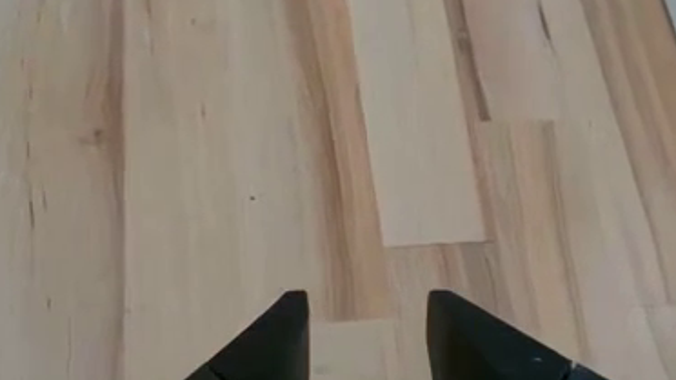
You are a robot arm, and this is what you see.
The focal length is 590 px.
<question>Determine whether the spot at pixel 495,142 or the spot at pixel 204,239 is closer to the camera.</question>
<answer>The spot at pixel 204,239.</answer>
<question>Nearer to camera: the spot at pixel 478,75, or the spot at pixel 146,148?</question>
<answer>The spot at pixel 146,148.</answer>
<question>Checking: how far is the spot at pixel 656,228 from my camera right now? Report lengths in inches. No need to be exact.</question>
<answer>Around 10in.</answer>
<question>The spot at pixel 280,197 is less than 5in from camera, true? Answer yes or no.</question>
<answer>No.</answer>
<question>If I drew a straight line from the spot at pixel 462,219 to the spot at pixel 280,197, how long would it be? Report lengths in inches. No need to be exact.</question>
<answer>Around 3in.</answer>
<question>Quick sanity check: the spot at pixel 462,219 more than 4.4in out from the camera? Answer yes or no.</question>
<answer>Yes.</answer>
